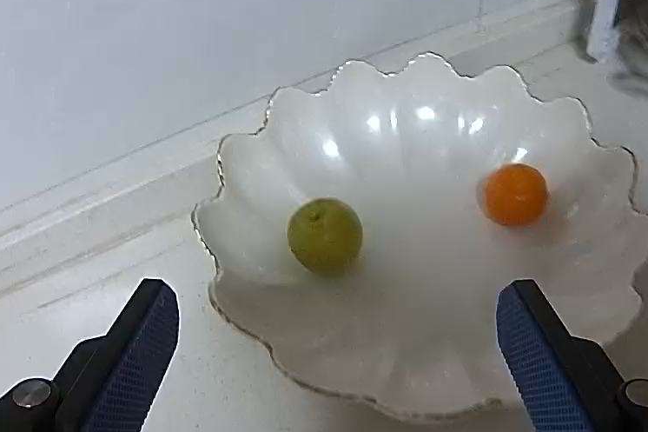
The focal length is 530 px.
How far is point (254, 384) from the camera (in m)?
0.30
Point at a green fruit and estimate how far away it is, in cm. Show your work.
Location: (326, 229)
Endpoints: (299, 209), (353, 263)
Span in the image = √((353 − 299)² + (263 − 209)²) = 76 px
Physical span ≈ 4.8 cm
Distance = focal length × physical span ÷ span in the image = 530 × 4.8 ÷ 76 = 33.5 cm
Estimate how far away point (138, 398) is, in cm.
8.5
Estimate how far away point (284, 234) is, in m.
0.36
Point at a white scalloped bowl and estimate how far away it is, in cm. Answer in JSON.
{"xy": [398, 335], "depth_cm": 31.3}
